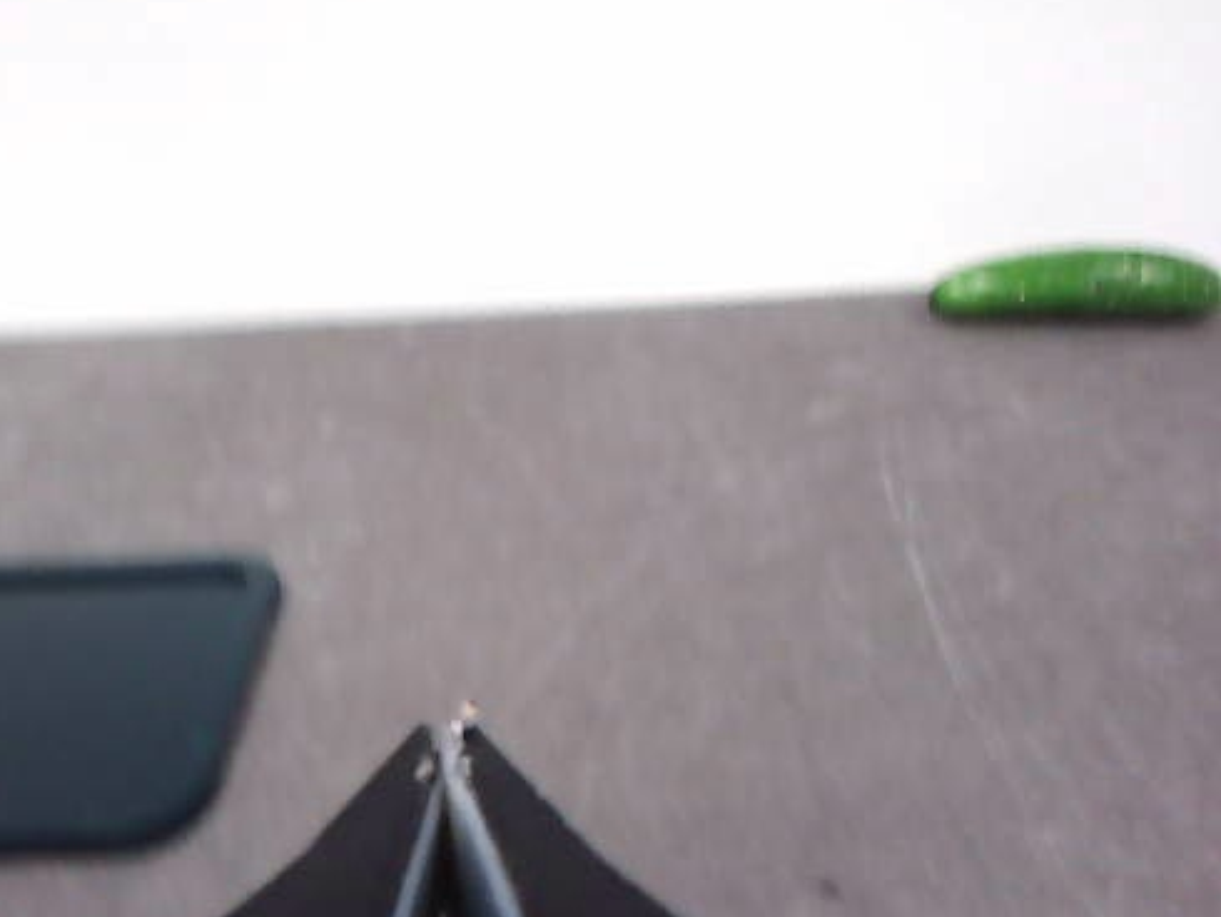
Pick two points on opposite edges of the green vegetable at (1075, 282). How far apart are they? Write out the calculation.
True span ~ 4.8 cm
Edge pixels: (1075, 247), (1075, 322)
Apparent span = 322 - 247 = 75 px
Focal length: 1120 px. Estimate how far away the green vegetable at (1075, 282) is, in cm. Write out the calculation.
Depth = focal length * true span / apparent span = 1120 * 4.8 / 75 = 71.7 cm
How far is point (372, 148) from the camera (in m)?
0.726
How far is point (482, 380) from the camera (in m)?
0.669
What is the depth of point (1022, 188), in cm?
73.1
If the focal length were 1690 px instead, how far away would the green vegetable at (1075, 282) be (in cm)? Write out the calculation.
Depth = focal length * true span / apparent span = 1690 * 4.8 / 75 = 108.2 cm
